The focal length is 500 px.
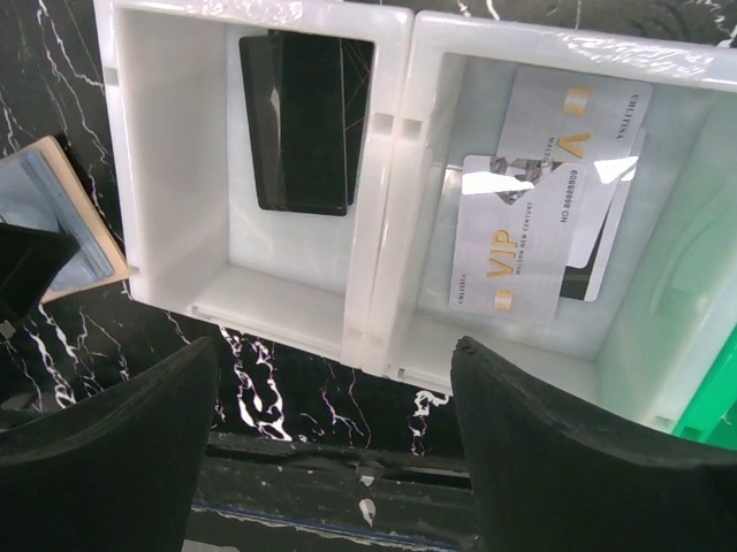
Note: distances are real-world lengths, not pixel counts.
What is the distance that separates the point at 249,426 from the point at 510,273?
23.9cm

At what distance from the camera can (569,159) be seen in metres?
0.226

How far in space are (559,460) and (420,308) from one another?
0.678ft

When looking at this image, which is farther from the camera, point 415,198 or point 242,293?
point 242,293

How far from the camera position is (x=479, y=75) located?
0.732ft

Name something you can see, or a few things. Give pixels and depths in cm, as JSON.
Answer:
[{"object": "white tray", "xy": [374, 207], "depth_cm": 18.2}]

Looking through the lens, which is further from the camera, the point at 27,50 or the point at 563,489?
the point at 27,50

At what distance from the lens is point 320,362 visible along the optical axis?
1.088 ft

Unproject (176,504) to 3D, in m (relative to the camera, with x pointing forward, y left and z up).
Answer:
(0.108, 0.043, -0.051)

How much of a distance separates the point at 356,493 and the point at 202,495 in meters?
0.161

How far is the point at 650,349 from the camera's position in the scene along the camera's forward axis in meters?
0.203

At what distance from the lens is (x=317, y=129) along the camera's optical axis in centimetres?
25.5

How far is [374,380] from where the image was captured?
0.324 metres

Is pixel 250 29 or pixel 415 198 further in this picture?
pixel 250 29

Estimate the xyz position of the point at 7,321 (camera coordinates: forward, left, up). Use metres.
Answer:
(0.262, 0.199, -0.025)

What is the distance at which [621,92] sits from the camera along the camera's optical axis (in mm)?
209

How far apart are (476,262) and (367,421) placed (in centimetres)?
14.6

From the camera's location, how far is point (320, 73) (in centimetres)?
24.3
